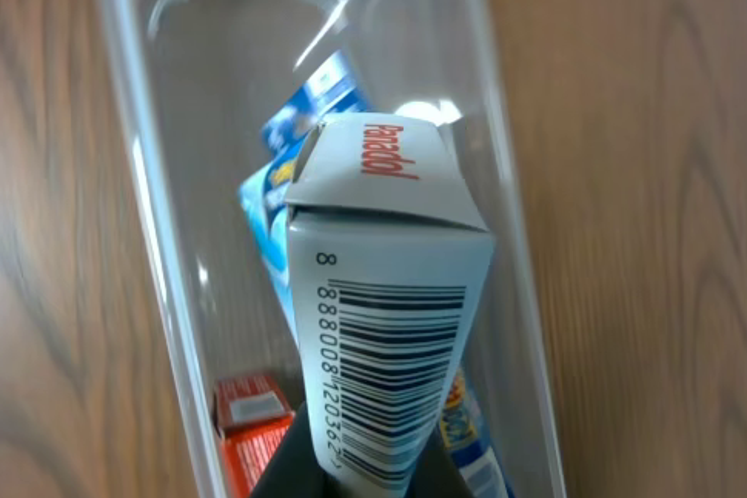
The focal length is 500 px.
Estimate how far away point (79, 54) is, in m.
0.23
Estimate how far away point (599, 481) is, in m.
0.33
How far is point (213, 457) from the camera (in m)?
0.25
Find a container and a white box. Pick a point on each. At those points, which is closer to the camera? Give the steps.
Container: at (221, 43), depth ≈ 25.5 cm
White box: at (388, 236), depth ≈ 5.3 cm
Depths: 5.3 < 25.5
Answer: white box
